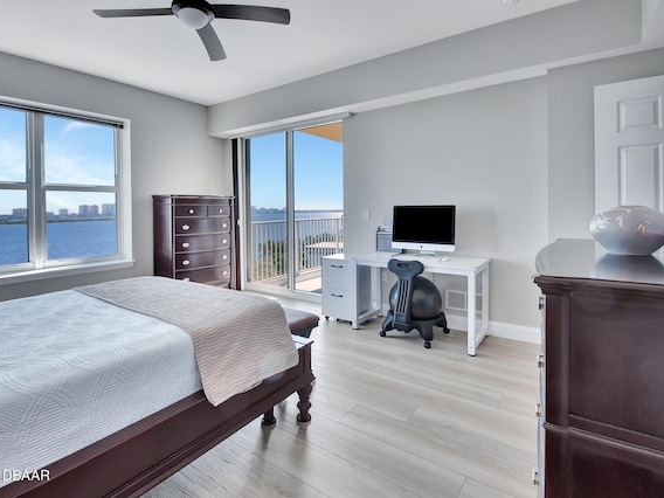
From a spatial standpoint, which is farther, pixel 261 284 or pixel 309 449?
pixel 261 284

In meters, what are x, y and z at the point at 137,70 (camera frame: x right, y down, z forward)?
(-2.03, -1.86, 3.75)

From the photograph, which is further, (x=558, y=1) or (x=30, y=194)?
(x=30, y=194)

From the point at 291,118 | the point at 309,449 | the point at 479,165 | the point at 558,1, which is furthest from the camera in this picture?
the point at 291,118

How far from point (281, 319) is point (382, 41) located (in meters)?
2.63

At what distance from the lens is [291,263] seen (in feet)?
16.0

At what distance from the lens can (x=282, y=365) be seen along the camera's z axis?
174 centimetres

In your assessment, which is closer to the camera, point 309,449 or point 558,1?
point 309,449

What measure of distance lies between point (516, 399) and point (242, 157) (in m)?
4.52

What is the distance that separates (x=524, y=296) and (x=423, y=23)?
2.42m

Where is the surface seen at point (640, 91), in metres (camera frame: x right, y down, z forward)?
(2.04, -1.04, 2.40)

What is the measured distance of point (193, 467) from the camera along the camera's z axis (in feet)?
5.36

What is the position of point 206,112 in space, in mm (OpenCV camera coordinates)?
(-1775, -1925, 5071)

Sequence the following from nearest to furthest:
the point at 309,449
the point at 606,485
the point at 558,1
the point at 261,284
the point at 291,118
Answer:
the point at 606,485 < the point at 309,449 < the point at 558,1 < the point at 291,118 < the point at 261,284

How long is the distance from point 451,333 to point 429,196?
4.41 feet

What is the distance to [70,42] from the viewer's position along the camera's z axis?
310cm

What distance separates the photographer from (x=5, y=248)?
3416 mm

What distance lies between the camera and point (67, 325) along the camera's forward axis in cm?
160

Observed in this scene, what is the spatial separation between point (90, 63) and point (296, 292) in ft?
11.0

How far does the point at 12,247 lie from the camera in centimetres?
346

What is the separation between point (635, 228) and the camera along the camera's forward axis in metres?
1.03

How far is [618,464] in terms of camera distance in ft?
2.38

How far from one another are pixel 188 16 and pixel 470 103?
243cm
